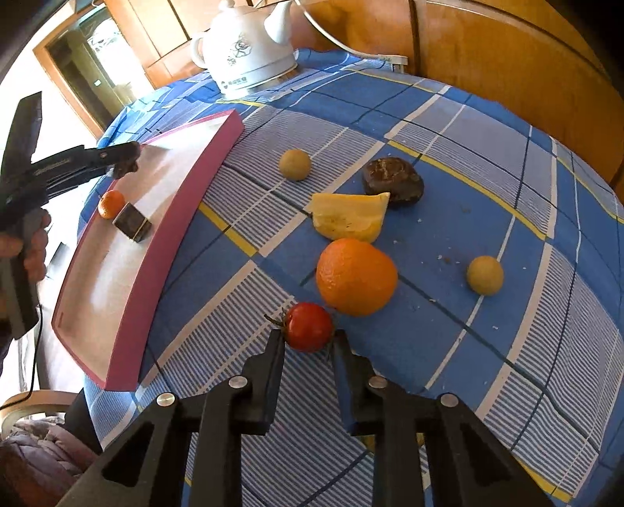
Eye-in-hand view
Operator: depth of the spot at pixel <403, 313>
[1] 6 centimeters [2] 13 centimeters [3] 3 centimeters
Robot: 2
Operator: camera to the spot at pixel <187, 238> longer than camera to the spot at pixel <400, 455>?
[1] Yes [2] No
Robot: 1
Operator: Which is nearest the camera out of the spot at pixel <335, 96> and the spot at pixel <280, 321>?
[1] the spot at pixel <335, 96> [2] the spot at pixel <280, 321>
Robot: 2
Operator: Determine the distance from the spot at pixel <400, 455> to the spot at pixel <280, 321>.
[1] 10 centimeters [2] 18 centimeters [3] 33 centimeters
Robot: 1
